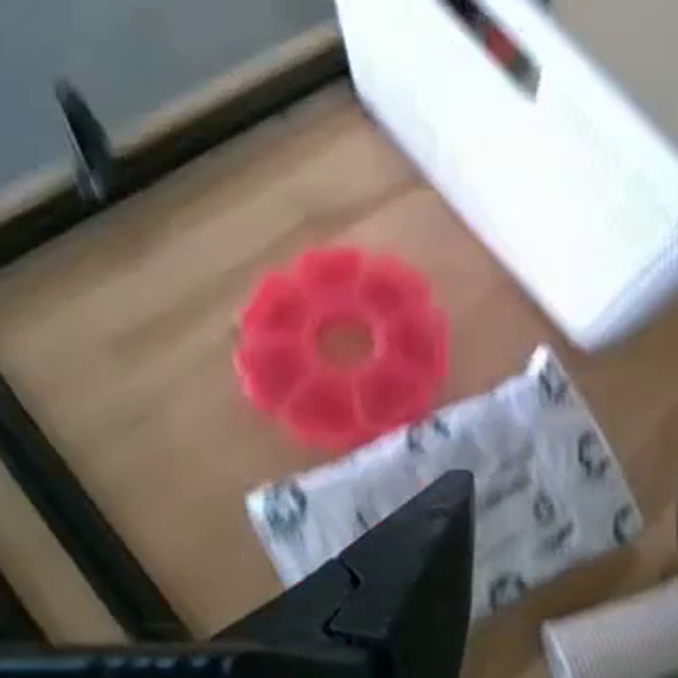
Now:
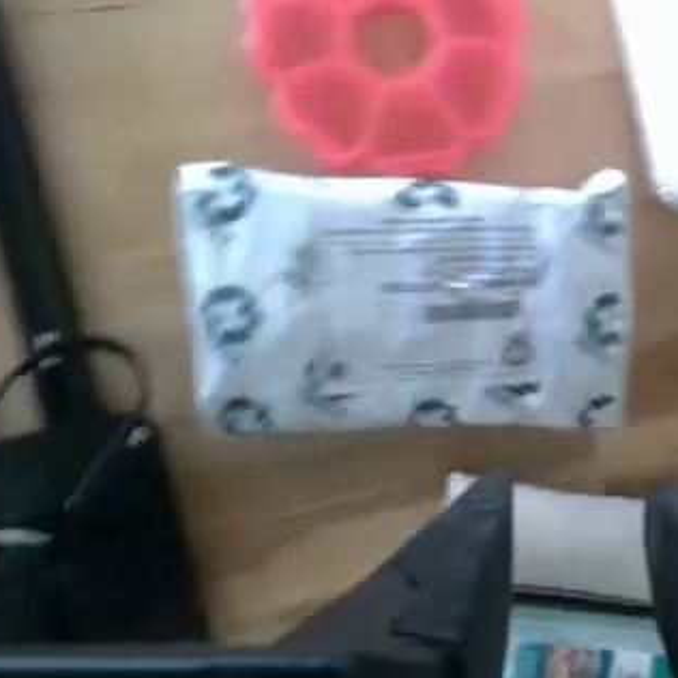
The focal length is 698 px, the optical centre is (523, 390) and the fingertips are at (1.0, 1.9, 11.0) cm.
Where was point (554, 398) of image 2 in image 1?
[587, 529]
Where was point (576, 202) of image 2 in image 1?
[530, 382]
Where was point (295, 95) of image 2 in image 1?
[293, 412]
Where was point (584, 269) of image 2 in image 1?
[558, 425]
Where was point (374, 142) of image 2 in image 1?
[365, 415]
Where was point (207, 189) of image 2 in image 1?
[273, 509]
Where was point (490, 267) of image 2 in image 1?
[493, 460]
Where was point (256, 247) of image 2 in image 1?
[324, 531]
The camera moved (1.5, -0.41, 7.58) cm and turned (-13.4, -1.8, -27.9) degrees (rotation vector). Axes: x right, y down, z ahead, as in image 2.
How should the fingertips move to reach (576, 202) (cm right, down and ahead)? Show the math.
Same point in image 1: (530, 382)
Lens distortion: small
With the camera's turn undone = (530, 382) rotated by (13.4, 1.8, 27.9) degrees = (595, 232)
Shift in y = 232 - 202 = 30 px
Pixels from centre = 232 - 390 = -158 px
Depth = (focal length · move down - pixels from centre · move ahead) / shift = (698 · (-0.41) - (-158) · 7.58) / 30 = (-286.18 - (-1197.64)) / 30 = 911.46 / 30 = 30.4 cm
Right of the camera = (x - centre x) · depth / focal length = (576 - 523) · 30.4 / 698 = 2.3 cm
Down from the camera = (y - centre y) · depth / focal length = (202 - 390) · 30.4 / 698 = -8.2 cm
Offset = (right, down, depth) - fingertips = (2.3, -8.2, 30.4) - (1.0, 1.9, 11.0) = (1.3, -10.1, 19.4) cm
Would closing now pinch that exact spot? no
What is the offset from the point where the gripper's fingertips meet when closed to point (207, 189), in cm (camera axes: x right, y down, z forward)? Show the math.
Same point in image 1: (273, 509)
Lens distortion: small
With the camera's turn undone = (273, 509) rotated by (13.4, 1.8, 27.9) degrees = (308, 226)
Shift in x = 308 - 207 = 101 px
Pixels from centre = 308 - 523 = -215 px
Depth = (focal length · move right - pixels from centre · move ahead) / shift = (698 · 1.5 - (-215) · 7.58) / 101 = (1047 - (-1629.7)) / 101 = 2676.7 / 101 = 26.5 cm
Right of the camera = (x - centre x) · depth / focal length = (207 - 523) · 26.5 / 698 = -12.0 cm
Down from the camera = (y - centre y) · depth / focal length = (189 - 390) · 26.5 / 698 = -7.6 cm
Offset = (right, down, depth) - fingertips = (-12.0, -7.6, 26.5) - (1.0, 1.9, 11.0) = (-13.0, -9.5, 15.5) cm
Would closing now pinch that exact spot? no
